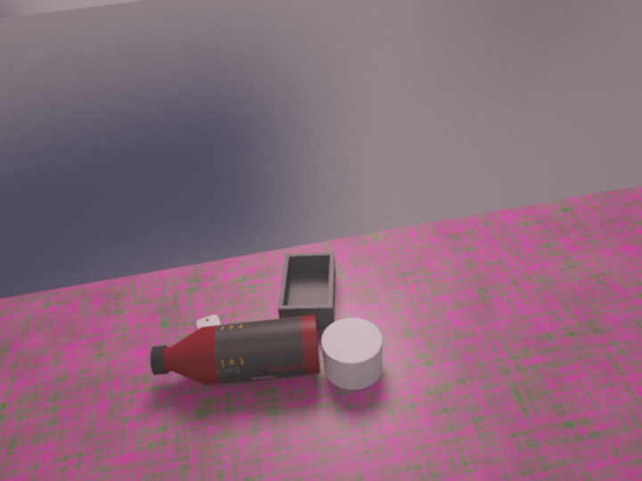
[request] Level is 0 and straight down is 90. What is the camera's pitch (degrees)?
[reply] Roughly 38°
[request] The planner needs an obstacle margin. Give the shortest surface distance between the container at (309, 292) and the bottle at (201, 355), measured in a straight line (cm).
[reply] Roughly 2 cm
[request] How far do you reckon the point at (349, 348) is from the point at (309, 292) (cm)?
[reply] Roughly 14 cm
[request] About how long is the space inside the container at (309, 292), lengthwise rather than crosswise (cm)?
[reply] Roughly 9 cm
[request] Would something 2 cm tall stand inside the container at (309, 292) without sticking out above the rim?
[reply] Yes
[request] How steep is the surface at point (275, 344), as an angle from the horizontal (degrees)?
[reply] Roughly 35°
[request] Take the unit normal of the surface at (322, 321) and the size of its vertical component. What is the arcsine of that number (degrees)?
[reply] Roughly 0°
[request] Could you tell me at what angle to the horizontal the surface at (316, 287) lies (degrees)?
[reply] Roughly 0°
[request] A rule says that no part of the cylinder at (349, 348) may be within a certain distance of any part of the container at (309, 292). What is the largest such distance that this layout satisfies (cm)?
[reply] Roughly 3 cm
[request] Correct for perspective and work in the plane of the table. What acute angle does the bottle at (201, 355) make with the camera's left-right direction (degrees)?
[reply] Roughly 4°
